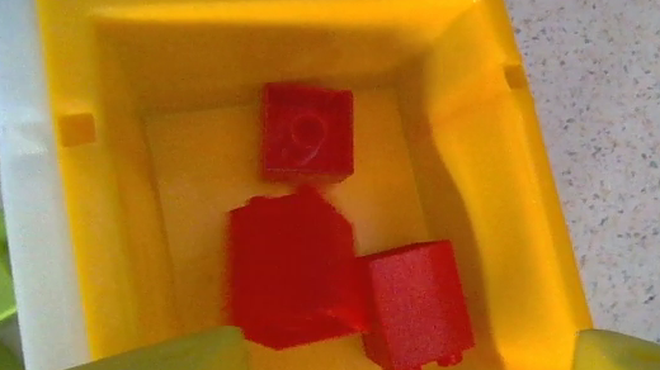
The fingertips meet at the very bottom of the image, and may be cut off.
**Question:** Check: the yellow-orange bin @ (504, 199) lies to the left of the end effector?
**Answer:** Nope.

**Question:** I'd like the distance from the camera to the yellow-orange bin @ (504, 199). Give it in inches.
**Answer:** 6.1 in.

